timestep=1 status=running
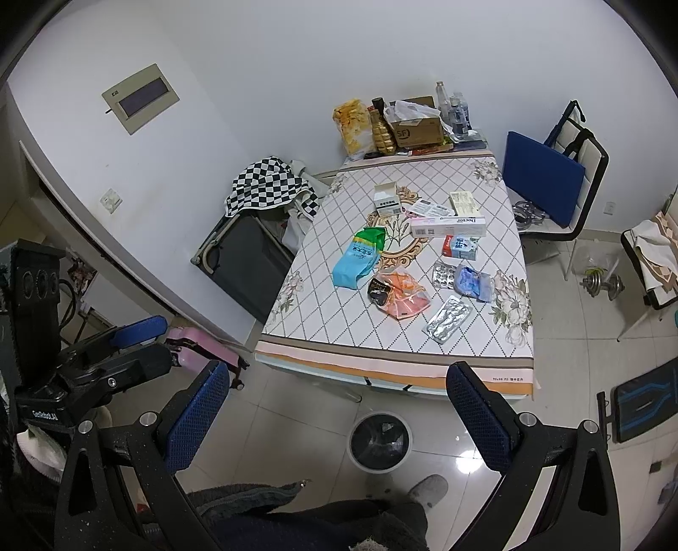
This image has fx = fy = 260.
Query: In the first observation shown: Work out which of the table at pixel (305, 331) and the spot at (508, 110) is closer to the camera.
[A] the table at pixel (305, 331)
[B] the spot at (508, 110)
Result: A
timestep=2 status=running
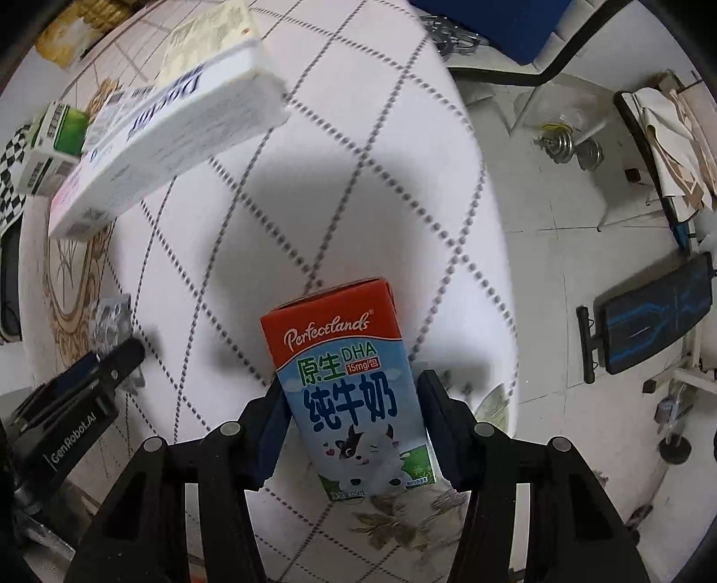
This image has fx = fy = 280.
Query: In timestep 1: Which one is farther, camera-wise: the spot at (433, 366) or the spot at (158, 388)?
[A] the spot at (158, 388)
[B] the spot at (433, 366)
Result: A
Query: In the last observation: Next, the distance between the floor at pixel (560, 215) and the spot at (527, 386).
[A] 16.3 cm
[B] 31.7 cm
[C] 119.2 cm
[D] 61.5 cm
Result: D
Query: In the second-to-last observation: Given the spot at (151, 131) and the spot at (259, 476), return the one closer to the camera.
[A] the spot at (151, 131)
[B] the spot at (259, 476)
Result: A
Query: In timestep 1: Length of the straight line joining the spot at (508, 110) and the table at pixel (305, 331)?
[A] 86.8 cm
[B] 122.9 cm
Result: B
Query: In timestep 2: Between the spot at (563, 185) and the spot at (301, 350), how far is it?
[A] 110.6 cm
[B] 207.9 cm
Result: A
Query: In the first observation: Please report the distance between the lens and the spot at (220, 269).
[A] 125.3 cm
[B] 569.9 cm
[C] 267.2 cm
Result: A
